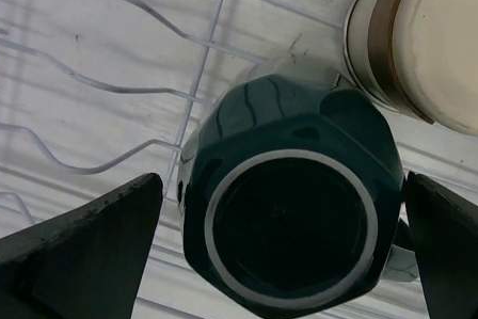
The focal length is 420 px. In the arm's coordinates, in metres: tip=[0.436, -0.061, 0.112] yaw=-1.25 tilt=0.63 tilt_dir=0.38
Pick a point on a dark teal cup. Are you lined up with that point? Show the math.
Dark teal cup: at (290, 235)
Where the gripper would land if lowered vertically: (279, 205)
Offset right in the image: about 0.006 m
Offset up in the image: about 0.006 m (measured in the arm's xy plane; from this camera angle, the point appears below the landing spot)
Image right, in the arm's axes = (cos(yaw), sin(yaw)) = (cos(-1.25), sin(-1.25)) = (0.315, -0.949)
Image up, in the arm's axes = (-sin(yaw), cos(yaw)) = (0.949, 0.315)
Move = offset right * image right + offset up * image up = 0.006 * (0.315, -0.949) + 0.006 * (0.949, 0.315) = (0.008, -0.004) m
Goal = tip + move = (0.436, -0.061) + (0.008, -0.004) = (0.444, -0.065) m
Distance to move = sqrt(0.008^2 + (-0.004)^2) = 0.009 m
Lined up (within 0.02 m)? 0.009 < 0.02, so yes
